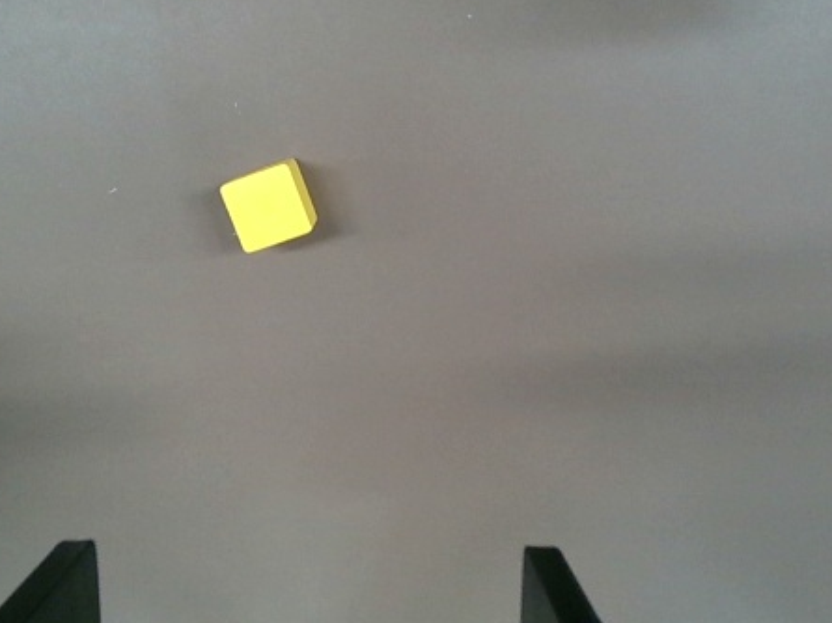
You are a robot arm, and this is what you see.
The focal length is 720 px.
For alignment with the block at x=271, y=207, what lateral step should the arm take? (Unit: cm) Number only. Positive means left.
4.9
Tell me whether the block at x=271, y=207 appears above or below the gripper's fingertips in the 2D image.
above
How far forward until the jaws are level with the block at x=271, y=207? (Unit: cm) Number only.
33.6
